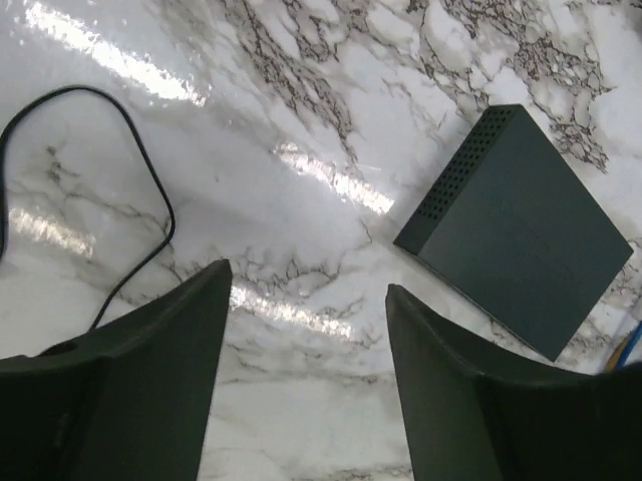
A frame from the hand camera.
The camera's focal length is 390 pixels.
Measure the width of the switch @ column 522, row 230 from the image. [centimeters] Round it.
It's about 10 centimeters across.
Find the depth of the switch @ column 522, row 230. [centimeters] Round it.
23 centimeters from the camera.
